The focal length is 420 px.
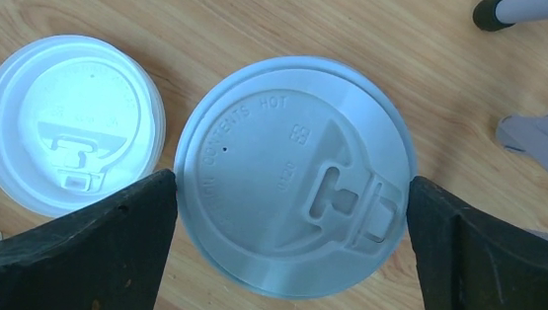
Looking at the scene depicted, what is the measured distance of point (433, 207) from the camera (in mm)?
114

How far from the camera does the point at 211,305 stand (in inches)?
10.16

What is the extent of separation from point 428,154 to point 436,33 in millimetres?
73

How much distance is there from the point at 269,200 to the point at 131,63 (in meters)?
0.12

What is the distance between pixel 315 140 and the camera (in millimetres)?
146

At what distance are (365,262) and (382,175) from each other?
0.03m

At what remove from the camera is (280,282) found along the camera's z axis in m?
0.14

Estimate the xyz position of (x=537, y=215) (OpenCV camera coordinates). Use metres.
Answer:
(0.161, 0.037, 0.247)

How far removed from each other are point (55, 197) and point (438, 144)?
0.705ft

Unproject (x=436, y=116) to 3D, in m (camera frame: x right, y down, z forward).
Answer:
(0.098, -0.023, 0.245)

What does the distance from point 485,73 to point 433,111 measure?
39 millimetres

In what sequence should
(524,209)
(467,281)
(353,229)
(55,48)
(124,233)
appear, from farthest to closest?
(524,209) → (55,48) → (353,229) → (124,233) → (467,281)

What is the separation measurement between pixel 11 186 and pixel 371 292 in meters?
0.21

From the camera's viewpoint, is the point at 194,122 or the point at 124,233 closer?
the point at 124,233

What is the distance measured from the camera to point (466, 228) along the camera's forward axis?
9.2 cm

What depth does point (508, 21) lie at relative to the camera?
0.687ft

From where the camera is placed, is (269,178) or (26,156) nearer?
(269,178)

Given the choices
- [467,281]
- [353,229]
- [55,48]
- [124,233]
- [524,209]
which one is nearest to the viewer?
[467,281]

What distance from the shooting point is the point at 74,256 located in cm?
9.0

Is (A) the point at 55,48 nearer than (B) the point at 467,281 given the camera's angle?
No

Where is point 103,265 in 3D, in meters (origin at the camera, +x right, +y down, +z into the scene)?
(-0.039, 0.025, 0.101)

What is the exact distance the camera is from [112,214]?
10.7 centimetres

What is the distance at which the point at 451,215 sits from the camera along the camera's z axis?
0.10 meters
